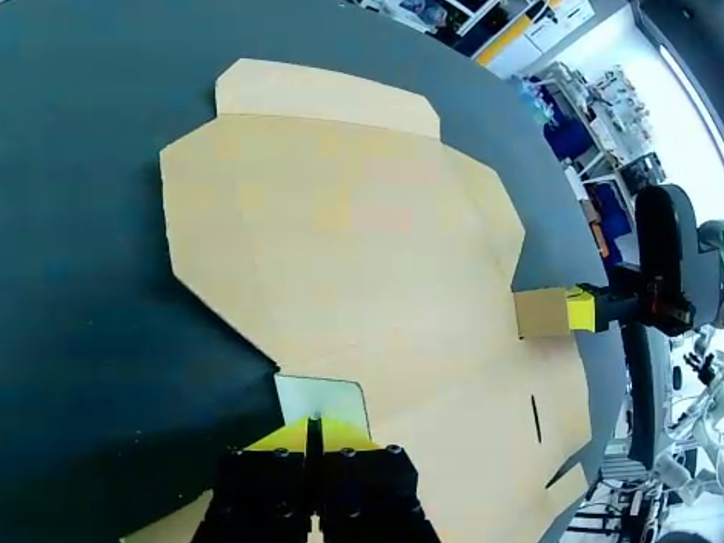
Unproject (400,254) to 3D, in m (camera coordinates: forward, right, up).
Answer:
(0.184, 0.022, 0.010)

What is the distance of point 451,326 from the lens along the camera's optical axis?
0.619ft

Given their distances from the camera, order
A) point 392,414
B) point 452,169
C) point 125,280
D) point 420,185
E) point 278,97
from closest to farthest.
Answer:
point 125,280 → point 392,414 → point 278,97 → point 420,185 → point 452,169

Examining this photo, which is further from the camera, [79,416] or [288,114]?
[288,114]

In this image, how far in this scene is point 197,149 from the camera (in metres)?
0.129

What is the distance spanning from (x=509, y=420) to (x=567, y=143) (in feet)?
14.140

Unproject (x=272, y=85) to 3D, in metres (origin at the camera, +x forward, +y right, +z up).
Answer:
(0.168, -0.049, 0.114)

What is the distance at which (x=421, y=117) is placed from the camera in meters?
0.249

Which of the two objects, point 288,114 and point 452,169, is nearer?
point 288,114

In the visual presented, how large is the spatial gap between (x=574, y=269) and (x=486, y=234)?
0.738 feet

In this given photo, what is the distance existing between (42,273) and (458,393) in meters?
0.220

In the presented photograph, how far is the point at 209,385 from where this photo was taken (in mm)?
109

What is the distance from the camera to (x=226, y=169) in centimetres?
13.9

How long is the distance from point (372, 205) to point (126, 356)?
0.484 ft

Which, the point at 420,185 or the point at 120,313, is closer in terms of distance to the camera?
the point at 120,313

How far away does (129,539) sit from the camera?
0.172 feet

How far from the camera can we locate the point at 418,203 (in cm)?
21.0

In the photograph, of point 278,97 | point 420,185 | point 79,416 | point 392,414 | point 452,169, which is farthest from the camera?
point 452,169

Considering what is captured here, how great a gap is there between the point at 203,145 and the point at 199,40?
0.121 metres

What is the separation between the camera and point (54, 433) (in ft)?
0.218

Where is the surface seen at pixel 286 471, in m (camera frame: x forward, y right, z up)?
(0.074, -0.019, -0.054)

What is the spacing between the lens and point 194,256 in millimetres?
109

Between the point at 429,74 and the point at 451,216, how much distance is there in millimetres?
222
